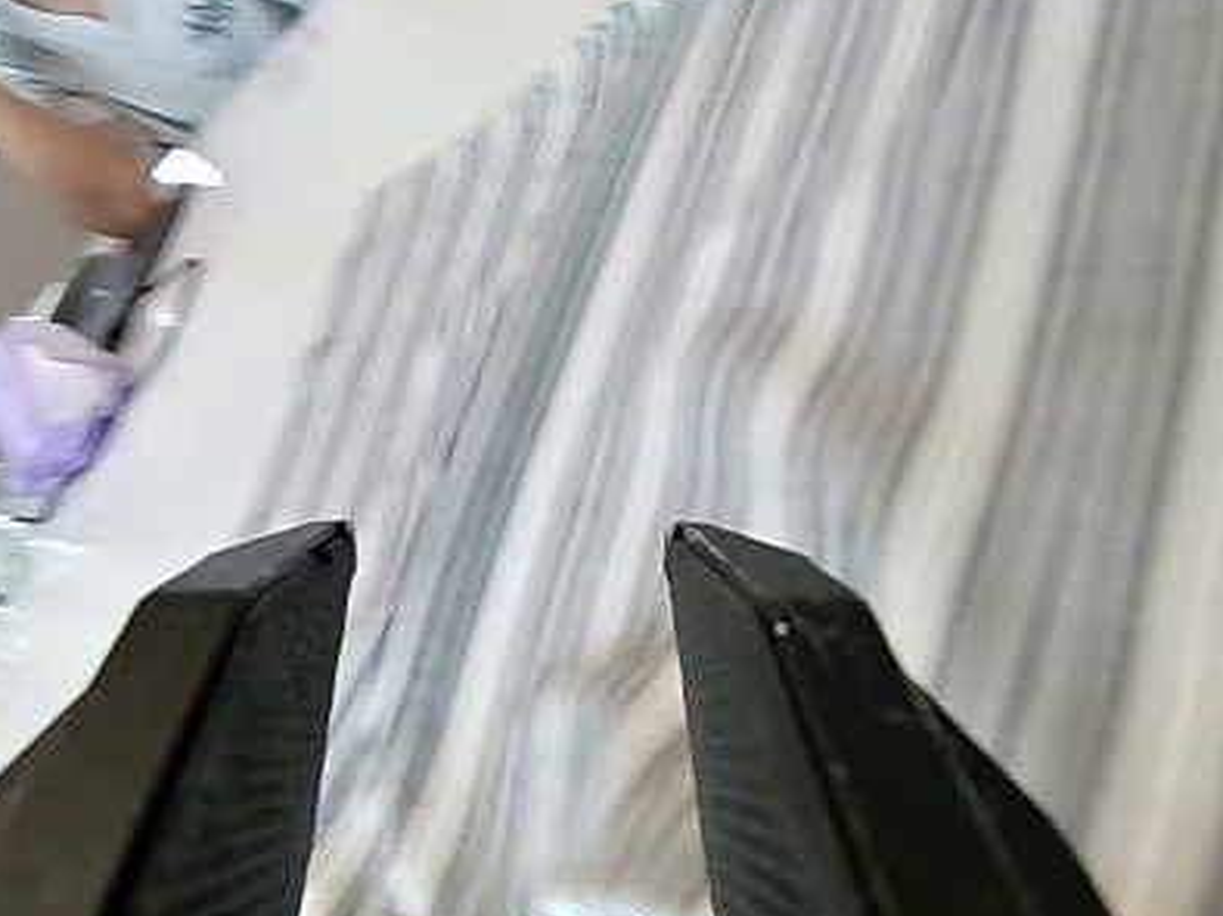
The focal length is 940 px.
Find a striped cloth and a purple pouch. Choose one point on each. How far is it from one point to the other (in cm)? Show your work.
Striped cloth: at (935, 237), depth ≈ 20.3 cm
Purple pouch: at (51, 392), depth ≈ 68.8 cm
Offset in the image plane ≈ 44.3 cm
Depth offset = 68.8 - 20.3 = 48.5 cm
Total distance = sqrt(offset in the image plane^2 + depth offset^2) = sqrt(44.3^2 + 48.5^2) = 65.7 cm
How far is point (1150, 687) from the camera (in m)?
0.135
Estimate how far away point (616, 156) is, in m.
0.327
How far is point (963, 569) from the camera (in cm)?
16.3
